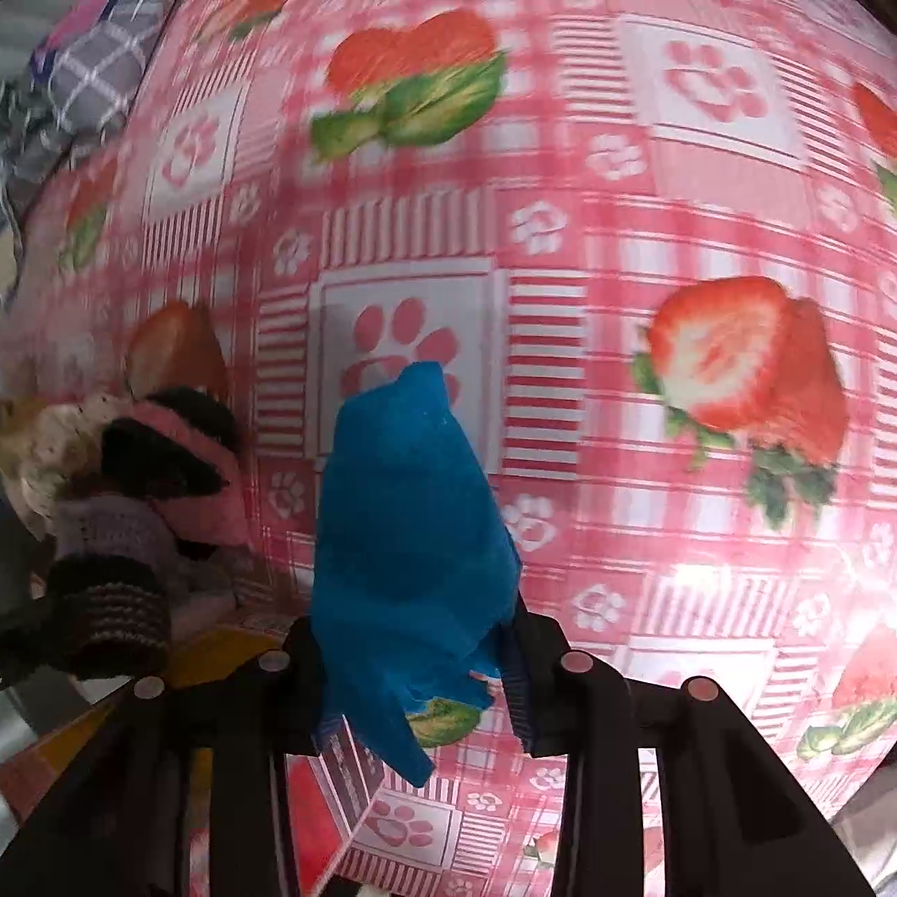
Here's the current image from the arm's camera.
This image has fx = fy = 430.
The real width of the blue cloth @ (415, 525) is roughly 4 centimetres.
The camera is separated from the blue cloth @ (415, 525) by 9 centimetres.
